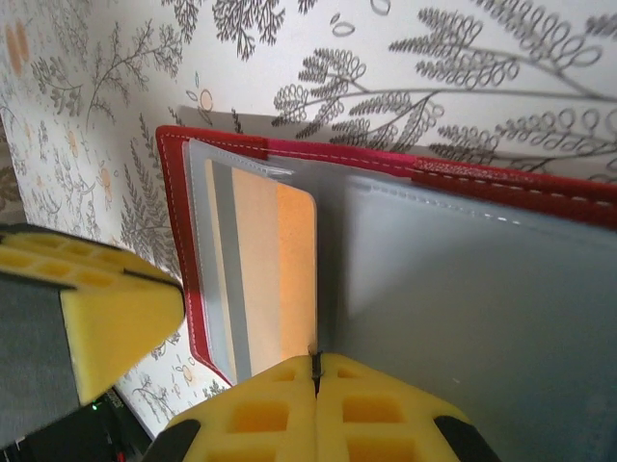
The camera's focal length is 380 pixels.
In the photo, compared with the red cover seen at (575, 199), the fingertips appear lower.
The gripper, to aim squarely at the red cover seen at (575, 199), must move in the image up.
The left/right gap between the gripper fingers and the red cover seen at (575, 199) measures 4.1 cm right.
